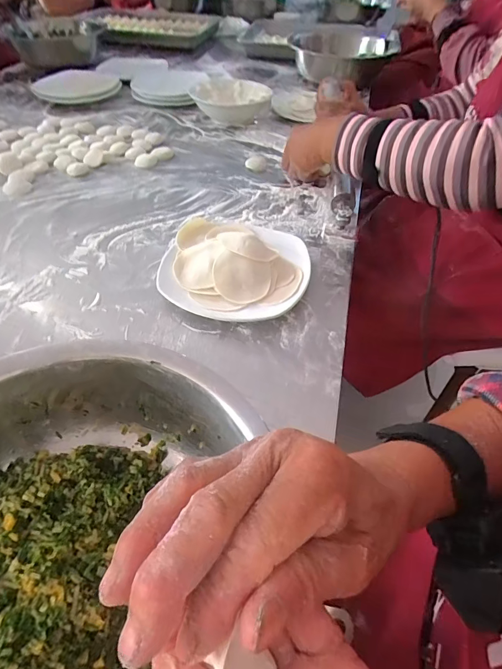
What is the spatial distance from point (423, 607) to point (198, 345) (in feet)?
0.941

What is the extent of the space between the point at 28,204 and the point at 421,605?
69.9 centimetres

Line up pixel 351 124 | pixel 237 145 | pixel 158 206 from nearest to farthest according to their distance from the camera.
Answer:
pixel 351 124 → pixel 158 206 → pixel 237 145

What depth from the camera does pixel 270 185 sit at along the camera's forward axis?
644 millimetres

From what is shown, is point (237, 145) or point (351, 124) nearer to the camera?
point (351, 124)

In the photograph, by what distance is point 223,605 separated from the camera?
0.394ft

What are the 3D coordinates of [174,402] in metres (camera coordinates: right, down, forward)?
(-0.061, 0.055, 0.302)

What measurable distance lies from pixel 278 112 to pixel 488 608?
941mm

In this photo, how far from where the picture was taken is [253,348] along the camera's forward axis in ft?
1.332

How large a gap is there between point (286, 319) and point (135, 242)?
0.251 meters

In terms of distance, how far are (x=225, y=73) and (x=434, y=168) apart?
3.804ft

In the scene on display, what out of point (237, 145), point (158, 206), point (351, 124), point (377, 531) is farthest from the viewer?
point (237, 145)

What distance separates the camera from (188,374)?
0.285 metres

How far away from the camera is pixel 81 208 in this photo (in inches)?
23.27

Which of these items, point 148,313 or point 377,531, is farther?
point 148,313

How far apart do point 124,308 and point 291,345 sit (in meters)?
0.200

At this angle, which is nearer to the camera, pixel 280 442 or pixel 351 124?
pixel 280 442

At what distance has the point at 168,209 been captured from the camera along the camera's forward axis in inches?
23.19

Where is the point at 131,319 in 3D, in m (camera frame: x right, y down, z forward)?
(-0.137, -0.017, 0.429)

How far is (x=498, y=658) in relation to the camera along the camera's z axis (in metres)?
0.190

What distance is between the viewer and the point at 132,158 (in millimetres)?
698

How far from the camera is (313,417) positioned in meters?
0.356

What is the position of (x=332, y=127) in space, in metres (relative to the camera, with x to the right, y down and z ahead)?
(0.121, -0.309, 0.560)
